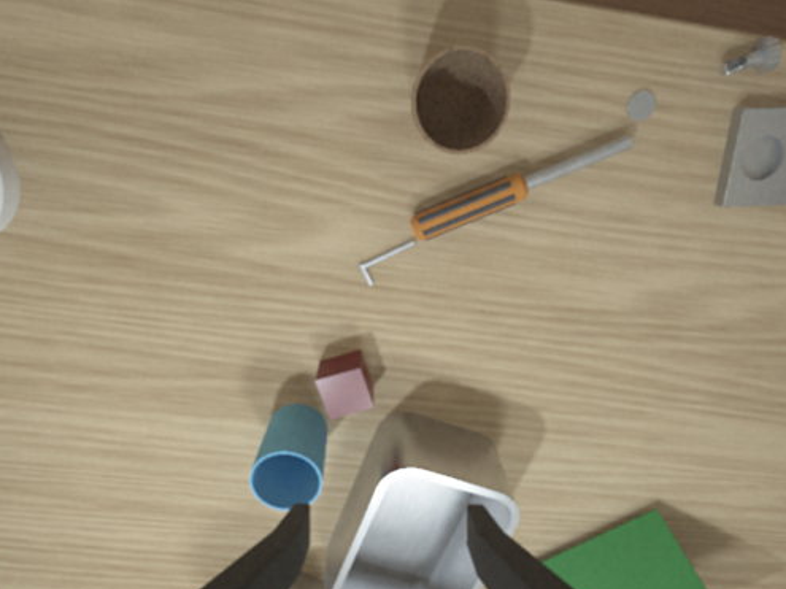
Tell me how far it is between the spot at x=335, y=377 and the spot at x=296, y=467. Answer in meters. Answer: 0.093
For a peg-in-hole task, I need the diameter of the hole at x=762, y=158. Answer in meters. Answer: 0.028
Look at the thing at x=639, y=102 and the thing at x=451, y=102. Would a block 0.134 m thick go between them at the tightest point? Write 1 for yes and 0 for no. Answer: 0
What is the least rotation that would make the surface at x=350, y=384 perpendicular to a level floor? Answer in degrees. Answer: 90
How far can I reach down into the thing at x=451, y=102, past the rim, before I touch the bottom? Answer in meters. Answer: 0.047
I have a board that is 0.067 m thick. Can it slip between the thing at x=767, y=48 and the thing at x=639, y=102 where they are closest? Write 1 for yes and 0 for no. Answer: 0
